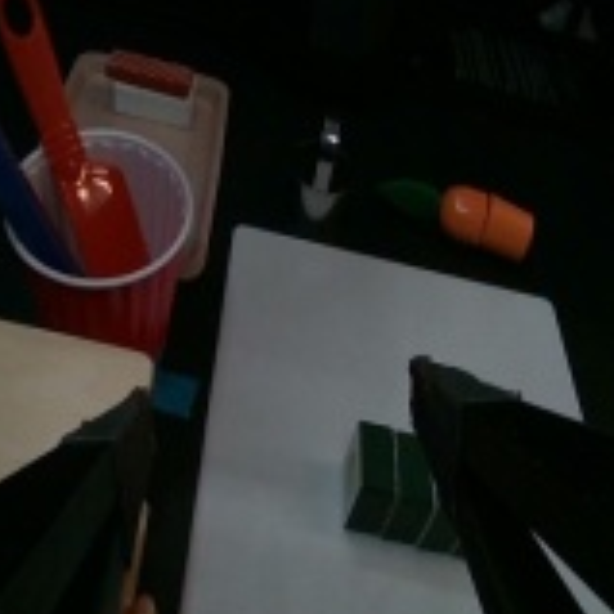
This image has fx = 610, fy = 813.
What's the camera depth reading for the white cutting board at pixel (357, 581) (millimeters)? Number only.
344
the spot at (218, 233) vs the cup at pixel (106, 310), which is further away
spot at (218, 233)
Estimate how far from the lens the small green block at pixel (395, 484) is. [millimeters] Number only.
338
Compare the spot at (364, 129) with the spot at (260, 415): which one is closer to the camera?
spot at (260, 415)
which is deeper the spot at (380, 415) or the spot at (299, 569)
spot at (380, 415)
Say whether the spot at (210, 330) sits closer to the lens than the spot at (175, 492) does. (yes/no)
no
